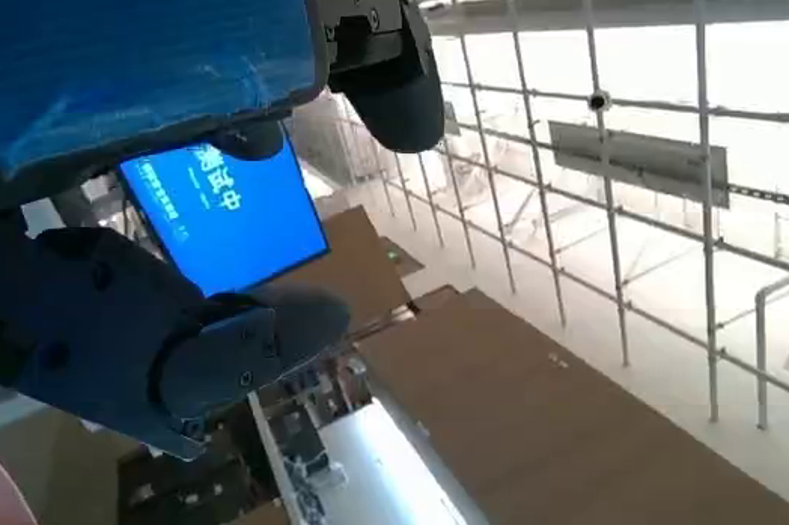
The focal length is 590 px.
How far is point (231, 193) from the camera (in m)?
1.344
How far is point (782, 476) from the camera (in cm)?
233.3
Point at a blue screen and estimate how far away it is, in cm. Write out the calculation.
Location: (228, 205)
Opposite edges: (157, 235), (305, 181)
Span in pixels = sqrt((305 - 157)^2 + (235 - 181)^2) = 158 px
Physical span ≈ 36.2 cm
Depth = focal length * physical span / span in pixels = 590 * 36.2 / 158 = 135.2 cm
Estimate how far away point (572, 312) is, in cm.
359.0
